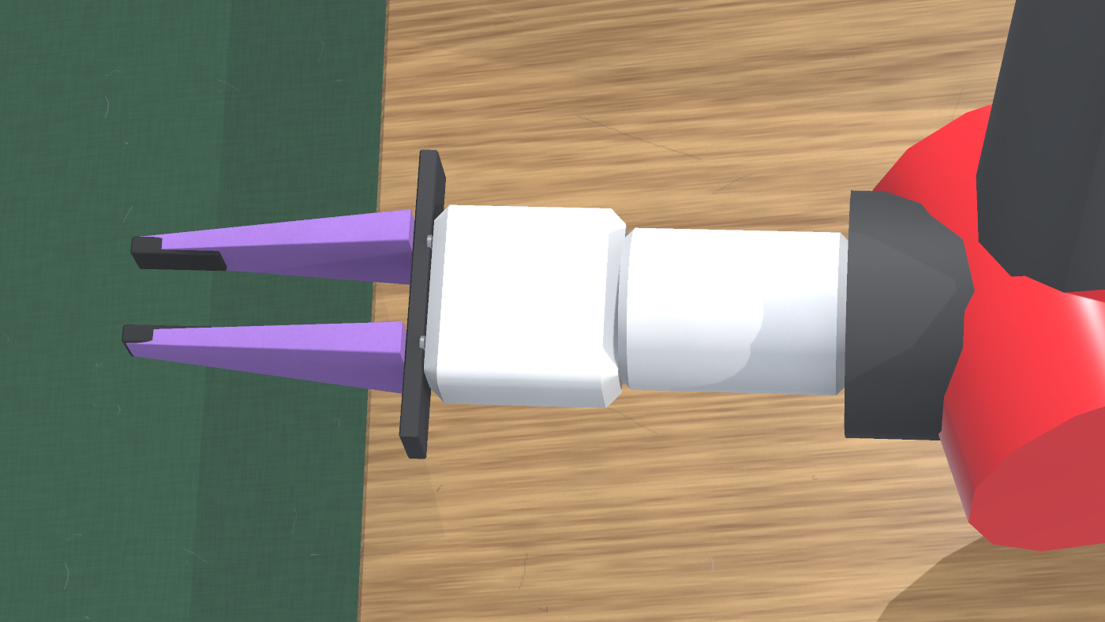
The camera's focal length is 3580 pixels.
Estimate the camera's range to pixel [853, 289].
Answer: 1095 mm.
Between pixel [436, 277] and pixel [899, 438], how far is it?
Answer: 155 mm.
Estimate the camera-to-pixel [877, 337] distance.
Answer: 1095 mm.
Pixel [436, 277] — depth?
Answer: 1137 mm.
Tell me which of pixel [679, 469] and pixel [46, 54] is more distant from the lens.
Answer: Pixel [46, 54].
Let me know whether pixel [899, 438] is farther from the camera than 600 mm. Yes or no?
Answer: Yes.
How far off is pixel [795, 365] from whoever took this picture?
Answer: 1115 mm.
